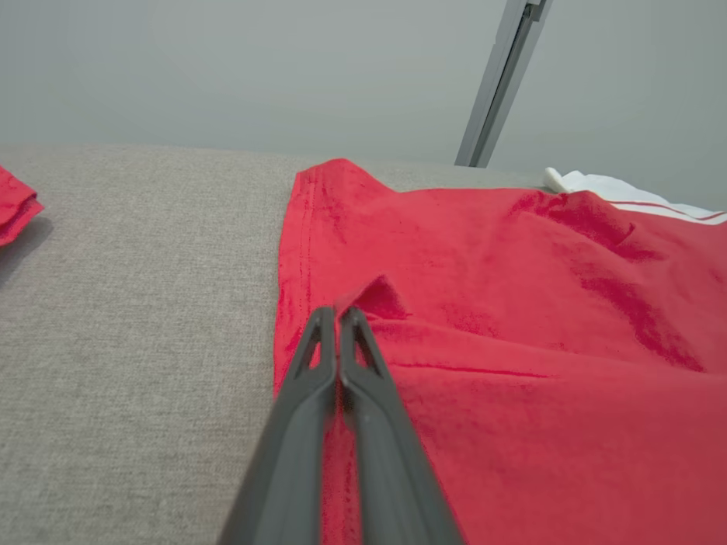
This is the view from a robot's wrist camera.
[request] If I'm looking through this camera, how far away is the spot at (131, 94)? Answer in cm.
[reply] 49.4
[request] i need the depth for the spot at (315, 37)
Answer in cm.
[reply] 48.6
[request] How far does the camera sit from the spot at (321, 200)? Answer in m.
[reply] 0.242
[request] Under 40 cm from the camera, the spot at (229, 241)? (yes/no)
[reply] Yes
